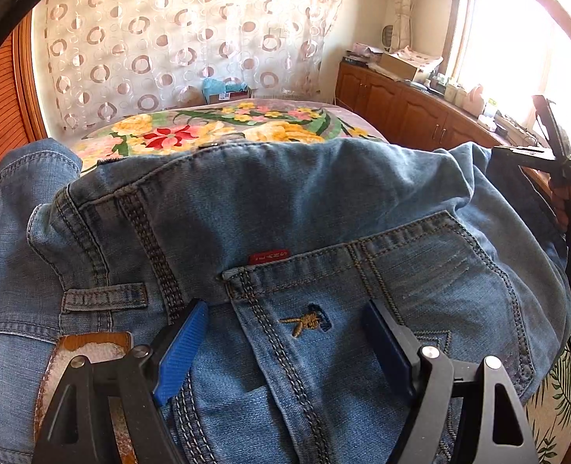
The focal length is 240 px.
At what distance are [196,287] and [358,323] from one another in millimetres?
82

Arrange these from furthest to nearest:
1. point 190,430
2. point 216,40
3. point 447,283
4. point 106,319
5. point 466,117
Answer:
point 216,40 → point 466,117 → point 447,283 → point 106,319 → point 190,430

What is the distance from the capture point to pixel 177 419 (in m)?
0.070

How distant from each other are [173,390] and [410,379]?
3.11 inches

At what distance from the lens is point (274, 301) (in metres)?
0.112

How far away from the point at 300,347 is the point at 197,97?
5.850ft

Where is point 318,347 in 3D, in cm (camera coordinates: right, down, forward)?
(1.5, 5.2, 10.0)

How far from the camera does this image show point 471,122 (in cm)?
85.9

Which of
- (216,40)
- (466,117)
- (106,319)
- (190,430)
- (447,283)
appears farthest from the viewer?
(216,40)

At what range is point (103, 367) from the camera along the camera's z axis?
0.183ft

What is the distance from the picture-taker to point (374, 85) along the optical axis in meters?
1.389

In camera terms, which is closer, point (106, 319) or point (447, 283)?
point (106, 319)

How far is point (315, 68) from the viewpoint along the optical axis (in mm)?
1555

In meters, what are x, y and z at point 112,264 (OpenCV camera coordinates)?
(-0.094, 0.016, 0.106)

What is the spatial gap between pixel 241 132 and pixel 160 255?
77.5cm

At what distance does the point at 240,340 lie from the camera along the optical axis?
0.334 ft

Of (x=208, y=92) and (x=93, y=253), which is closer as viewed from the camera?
(x=93, y=253)

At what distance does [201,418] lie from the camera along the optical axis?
72 millimetres

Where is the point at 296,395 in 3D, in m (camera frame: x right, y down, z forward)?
(0.004, 0.068, 0.084)

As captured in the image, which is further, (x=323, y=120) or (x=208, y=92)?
(x=208, y=92)

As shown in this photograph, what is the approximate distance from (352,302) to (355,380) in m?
0.039

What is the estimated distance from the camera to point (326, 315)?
10.9 centimetres

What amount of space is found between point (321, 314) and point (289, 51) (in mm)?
1865
